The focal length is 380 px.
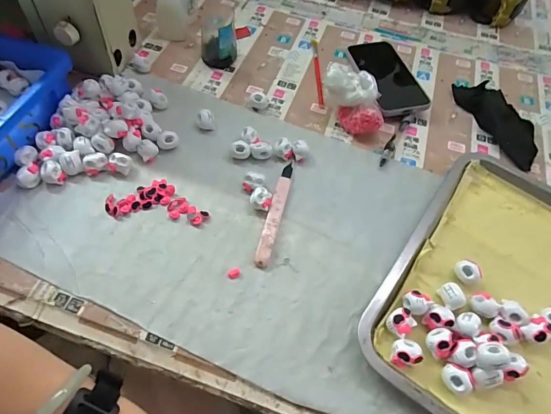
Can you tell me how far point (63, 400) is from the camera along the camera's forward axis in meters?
0.277

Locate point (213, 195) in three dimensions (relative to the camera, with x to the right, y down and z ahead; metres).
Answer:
(-0.073, -0.014, 0.437)

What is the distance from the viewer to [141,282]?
36.9 cm

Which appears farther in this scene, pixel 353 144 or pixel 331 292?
pixel 353 144

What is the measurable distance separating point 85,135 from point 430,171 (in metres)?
0.426

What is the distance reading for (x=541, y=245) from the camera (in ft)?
1.395

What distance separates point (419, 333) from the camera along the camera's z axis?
0.362 meters

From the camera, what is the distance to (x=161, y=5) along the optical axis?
58.8cm

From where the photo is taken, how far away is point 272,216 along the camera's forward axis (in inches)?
16.28

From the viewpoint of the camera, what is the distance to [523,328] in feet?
1.178

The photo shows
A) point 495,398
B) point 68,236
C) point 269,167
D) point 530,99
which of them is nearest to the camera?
point 495,398

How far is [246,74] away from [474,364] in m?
0.466

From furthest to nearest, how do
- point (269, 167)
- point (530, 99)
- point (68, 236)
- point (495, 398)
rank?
point (530, 99)
point (269, 167)
point (68, 236)
point (495, 398)

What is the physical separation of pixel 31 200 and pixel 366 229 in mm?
374

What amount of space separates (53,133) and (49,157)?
1.34 inches

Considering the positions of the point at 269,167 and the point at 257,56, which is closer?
the point at 269,167

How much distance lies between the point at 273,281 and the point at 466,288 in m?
0.202

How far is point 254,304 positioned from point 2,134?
1.043ft

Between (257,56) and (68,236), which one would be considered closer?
(68,236)

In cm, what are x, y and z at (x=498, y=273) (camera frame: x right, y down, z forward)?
(24.1, 7.2, 40.4)

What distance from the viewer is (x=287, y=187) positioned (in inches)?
17.27

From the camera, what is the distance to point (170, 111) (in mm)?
504

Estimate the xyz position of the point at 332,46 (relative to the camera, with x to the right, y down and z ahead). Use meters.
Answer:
(0.094, -0.264, 0.618)
